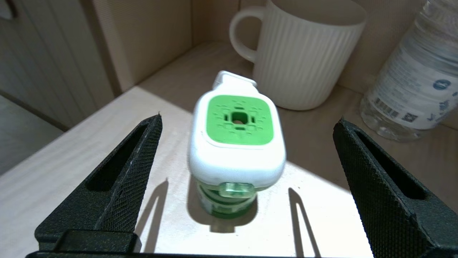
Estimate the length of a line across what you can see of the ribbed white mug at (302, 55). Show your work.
Physical size ≈ 10.9 cm
Opposite edges: (240, 55), (350, 55)
Size in pixels = 350 - 240 = 110 px
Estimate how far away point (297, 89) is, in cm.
21.9
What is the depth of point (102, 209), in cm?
6.9
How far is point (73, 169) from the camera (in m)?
0.18
